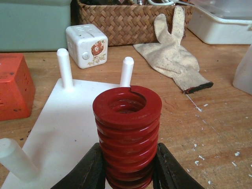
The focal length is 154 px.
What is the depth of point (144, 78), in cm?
28.6
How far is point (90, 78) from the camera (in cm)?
26.7
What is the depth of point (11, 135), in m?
0.177
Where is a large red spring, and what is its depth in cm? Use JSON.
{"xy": [127, 130], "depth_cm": 6.5}
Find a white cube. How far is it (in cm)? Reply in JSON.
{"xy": [86, 45], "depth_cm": 24.8}
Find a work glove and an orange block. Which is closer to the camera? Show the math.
Work glove: at (177, 51), depth ≈ 32.1 cm
Orange block: at (13, 84), depth ≈ 16.0 cm
Compare the depths: 16.0 < 32.1
Answer: orange block
